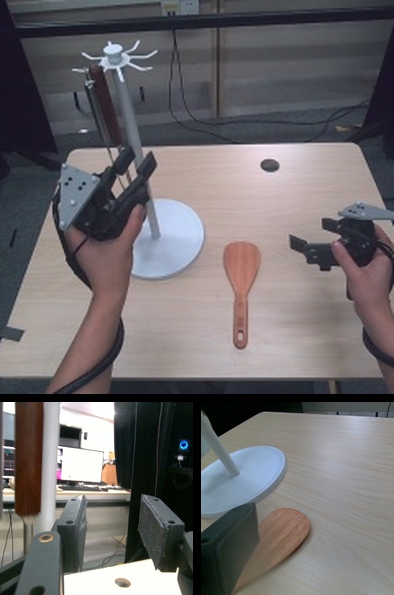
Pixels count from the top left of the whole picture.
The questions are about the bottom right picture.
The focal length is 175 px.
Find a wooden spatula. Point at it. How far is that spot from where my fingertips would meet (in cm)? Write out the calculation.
Where the fingertips would meet: pixel (334, 508), depth ≈ 11.2 cm
Wooden spatula: pixel (279, 539), depth ≈ 22.5 cm
Forward = object depth - fingertip depth = 22.5 - 11.2 = 11.3 cm
Right of the fingertips ≈ -6.2 cm
Down from the fingertips ≈ 4.6 cm
Straight-line distance = √(forward² + right² + down²) = √(11.3² + (-6.2)² + 4.6²) = 13.7 cm
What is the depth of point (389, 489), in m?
0.26
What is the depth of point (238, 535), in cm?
7.2
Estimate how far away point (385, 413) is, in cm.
133.9
